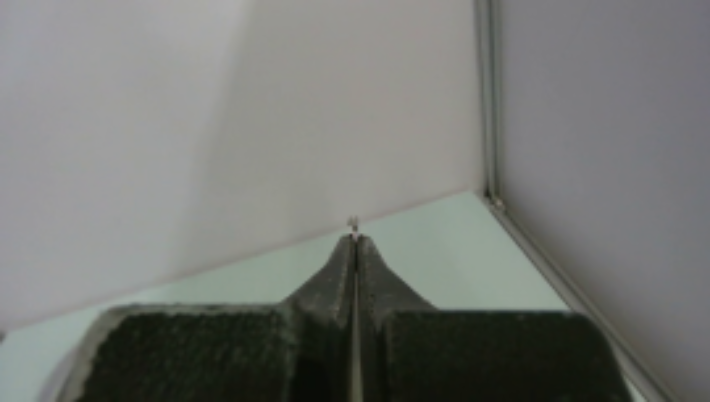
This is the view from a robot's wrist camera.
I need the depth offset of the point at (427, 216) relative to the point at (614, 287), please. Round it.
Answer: Approximately 0.27m
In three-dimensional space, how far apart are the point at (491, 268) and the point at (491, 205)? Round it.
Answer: Approximately 0.19m
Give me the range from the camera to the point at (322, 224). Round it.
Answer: Approximately 0.79m
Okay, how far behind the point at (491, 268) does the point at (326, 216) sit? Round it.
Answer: Approximately 0.17m
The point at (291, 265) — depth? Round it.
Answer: Approximately 0.74m
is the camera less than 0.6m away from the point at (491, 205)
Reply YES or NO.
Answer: NO
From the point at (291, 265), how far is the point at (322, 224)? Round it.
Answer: Approximately 0.11m
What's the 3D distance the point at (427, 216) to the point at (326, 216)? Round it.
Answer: Approximately 0.21m
